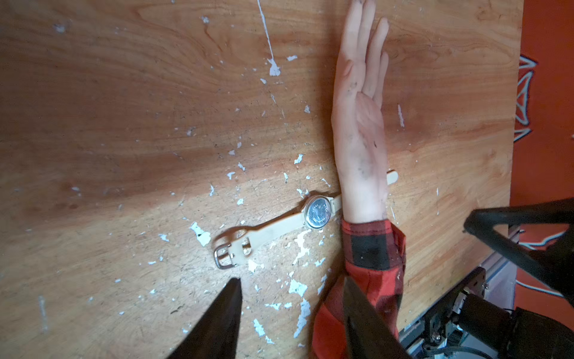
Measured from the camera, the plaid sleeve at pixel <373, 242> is 0.192 m away.
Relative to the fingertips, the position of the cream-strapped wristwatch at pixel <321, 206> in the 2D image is higher.
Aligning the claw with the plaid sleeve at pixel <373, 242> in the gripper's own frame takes 0.079 m to the right and 0.053 m down.
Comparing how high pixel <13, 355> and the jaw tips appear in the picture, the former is lower.
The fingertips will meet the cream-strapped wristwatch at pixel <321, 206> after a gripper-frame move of 0.031 m to the right, 0.029 m down and 0.102 m forward.
